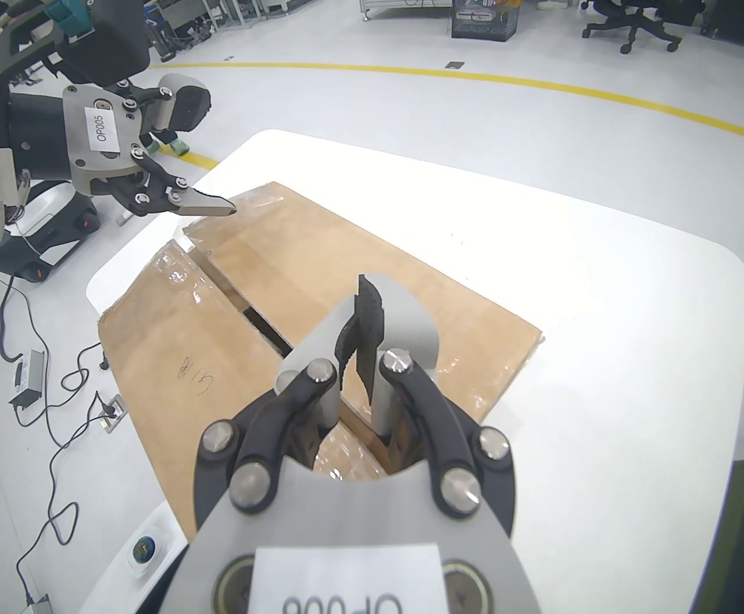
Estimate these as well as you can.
the white printed label width, estimated: 18 millimeters.
the white printed label @ (101,131) distance from the handwritten scribble @ (194,371): 188 millimeters.
